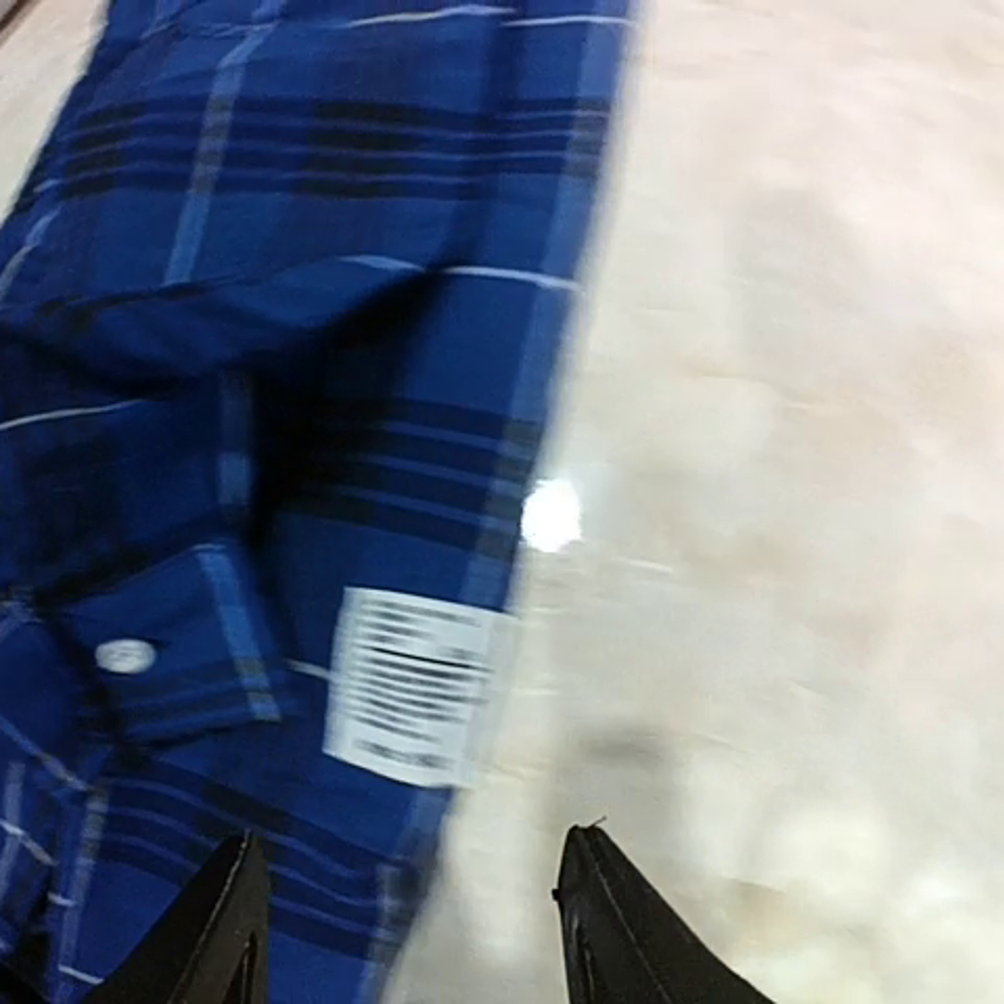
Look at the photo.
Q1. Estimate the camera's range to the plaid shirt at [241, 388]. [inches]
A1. 7.1

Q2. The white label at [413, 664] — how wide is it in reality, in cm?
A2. 4.2

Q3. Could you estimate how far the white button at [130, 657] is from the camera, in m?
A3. 0.185

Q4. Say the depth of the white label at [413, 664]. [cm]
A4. 18.3

